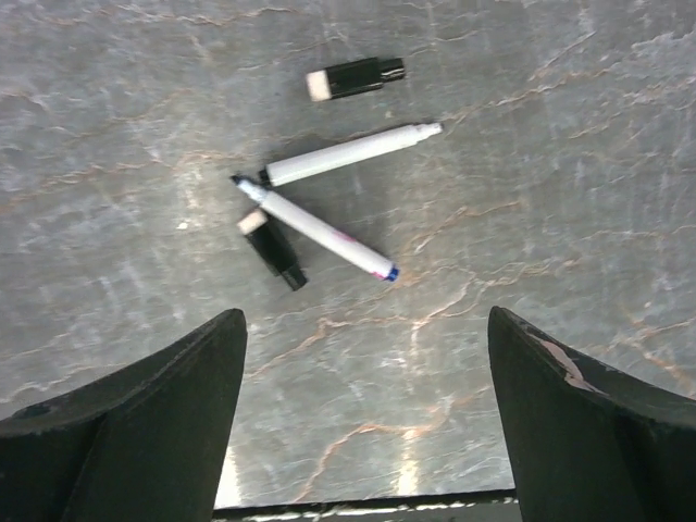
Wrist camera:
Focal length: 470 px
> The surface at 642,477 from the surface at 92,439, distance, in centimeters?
It's about 7.7 cm.
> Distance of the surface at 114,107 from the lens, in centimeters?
Maybe 19.9 cm.
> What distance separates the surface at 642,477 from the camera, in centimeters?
Looks like 6.2 cm.
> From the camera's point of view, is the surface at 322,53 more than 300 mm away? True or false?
False.
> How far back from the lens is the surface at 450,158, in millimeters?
I'd estimate 216 mm.
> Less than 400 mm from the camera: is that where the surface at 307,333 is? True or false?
True.
